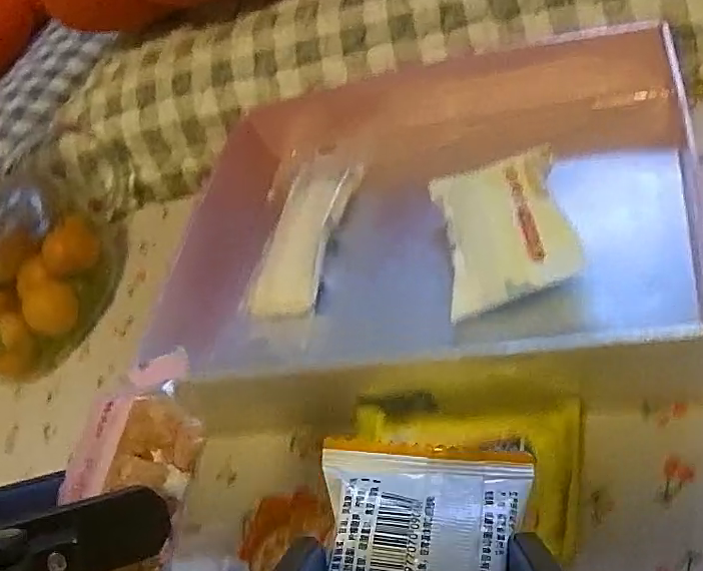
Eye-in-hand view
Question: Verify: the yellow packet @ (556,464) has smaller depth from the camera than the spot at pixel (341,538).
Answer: No.

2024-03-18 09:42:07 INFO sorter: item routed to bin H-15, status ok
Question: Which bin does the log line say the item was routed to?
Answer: H-15

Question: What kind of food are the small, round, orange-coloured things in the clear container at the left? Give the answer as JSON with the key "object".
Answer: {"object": "citrus fruit, such as mandarins"}

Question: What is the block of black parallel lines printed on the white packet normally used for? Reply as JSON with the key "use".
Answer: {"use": "being scanned to identify a product"}

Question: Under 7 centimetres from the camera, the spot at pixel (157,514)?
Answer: No.

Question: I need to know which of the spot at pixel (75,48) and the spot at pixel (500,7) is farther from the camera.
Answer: The spot at pixel (75,48) is more distant.

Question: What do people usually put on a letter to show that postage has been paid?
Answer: A stamp

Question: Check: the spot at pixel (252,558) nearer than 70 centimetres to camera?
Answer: Yes.

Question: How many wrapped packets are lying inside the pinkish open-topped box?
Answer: Two

